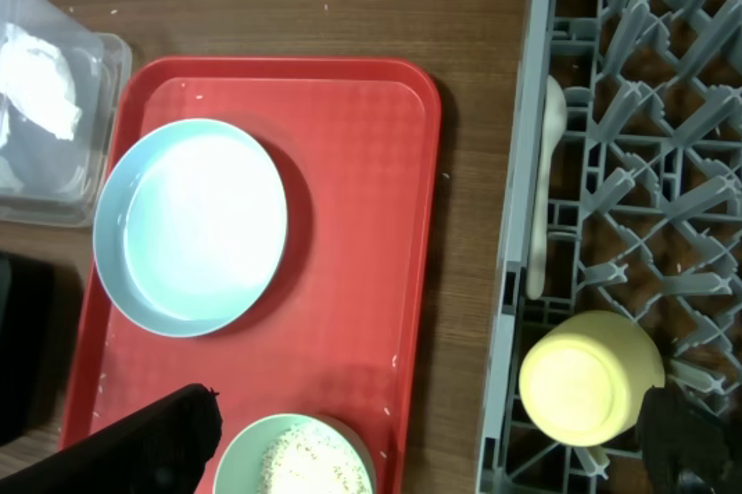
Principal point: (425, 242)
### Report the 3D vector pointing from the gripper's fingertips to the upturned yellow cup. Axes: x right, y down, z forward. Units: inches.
(3.3, 1.4, 5.2)

